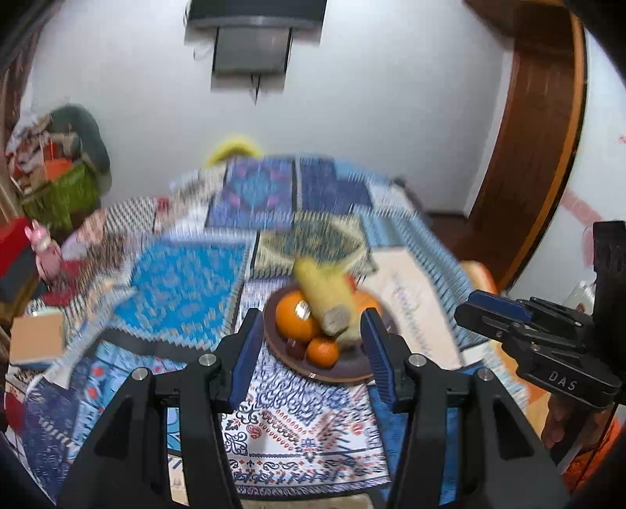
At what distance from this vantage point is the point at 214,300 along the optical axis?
33.4cm

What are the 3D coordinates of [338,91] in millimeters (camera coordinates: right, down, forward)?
(143, -960, 1195)

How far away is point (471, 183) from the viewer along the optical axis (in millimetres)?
1898

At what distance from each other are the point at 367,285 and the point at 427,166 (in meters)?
1.673

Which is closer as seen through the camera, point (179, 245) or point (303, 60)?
point (179, 245)

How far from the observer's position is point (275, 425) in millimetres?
200

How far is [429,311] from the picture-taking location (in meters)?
0.366

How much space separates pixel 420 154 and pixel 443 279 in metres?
1.538

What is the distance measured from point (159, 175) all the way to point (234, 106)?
62.1 centimetres

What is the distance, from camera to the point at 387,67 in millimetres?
1130

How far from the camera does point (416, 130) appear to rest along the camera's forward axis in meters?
1.463

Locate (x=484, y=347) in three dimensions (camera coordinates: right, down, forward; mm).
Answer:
(287, 160, 308)

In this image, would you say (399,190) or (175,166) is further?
(175,166)

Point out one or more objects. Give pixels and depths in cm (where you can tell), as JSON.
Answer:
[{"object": "silver wrapper", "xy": [86, 337]}, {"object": "dark brown plate", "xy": [344, 370], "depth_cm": 26.4}, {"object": "green basket", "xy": [63, 196]}, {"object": "patchwork cloth", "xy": [188, 290], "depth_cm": 34.3}, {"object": "small box", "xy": [35, 339]}, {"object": "small dark red fruit", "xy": [295, 349], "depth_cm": 26.8}]

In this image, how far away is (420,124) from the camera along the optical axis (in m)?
1.435

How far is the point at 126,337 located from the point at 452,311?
51.5 centimetres

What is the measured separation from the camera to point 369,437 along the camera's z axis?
19.8cm

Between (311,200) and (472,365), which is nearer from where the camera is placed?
(472,365)
